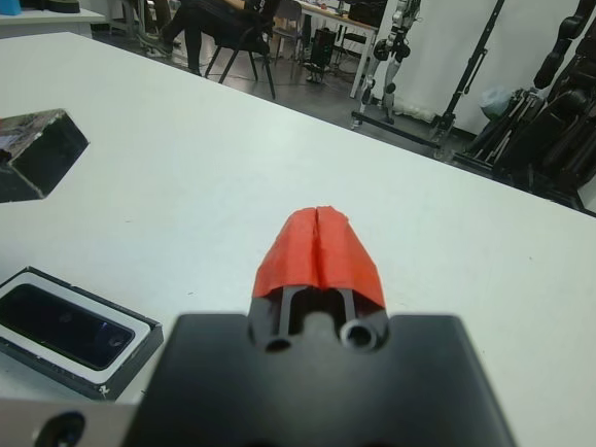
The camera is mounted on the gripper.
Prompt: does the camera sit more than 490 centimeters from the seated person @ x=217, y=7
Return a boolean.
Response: False

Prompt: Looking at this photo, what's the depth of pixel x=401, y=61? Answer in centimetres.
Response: Approximately 296.1 centimeters.

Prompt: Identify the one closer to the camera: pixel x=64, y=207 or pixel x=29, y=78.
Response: Pixel x=64, y=207.

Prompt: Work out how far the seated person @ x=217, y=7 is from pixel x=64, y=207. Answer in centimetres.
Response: Approximately 277.8 centimeters.

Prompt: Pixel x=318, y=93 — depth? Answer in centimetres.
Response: Approximately 336.4 centimeters.

